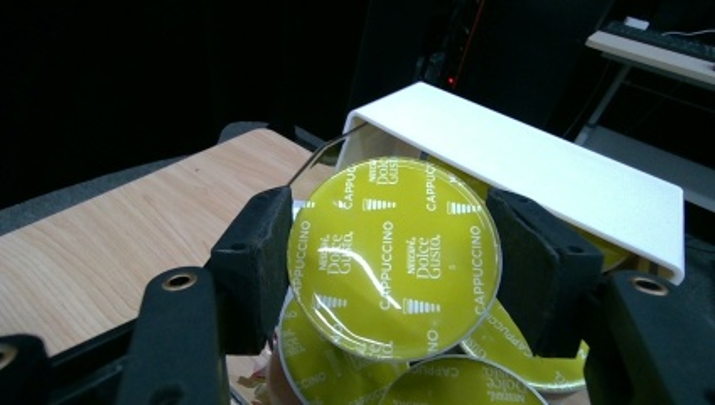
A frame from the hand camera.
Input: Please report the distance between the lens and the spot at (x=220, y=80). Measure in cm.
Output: 133.7 cm
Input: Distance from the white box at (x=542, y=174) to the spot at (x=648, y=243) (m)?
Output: 0.043 m
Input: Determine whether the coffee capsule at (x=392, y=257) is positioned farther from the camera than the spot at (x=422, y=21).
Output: no
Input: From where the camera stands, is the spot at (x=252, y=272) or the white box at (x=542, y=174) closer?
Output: the spot at (x=252, y=272)
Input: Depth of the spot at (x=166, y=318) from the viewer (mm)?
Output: 59 mm
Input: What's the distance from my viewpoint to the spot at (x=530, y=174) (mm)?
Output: 148 mm
